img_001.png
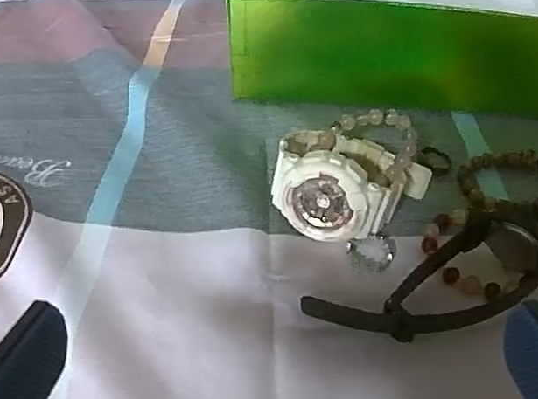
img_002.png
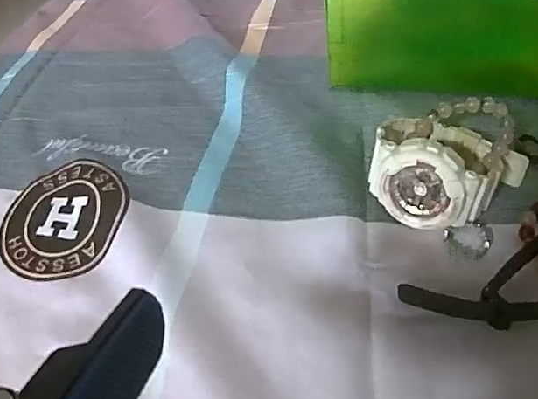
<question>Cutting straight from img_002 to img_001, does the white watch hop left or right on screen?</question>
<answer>left</answer>
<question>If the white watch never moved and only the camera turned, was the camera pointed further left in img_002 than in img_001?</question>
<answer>yes</answer>
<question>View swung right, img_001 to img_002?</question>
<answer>no</answer>
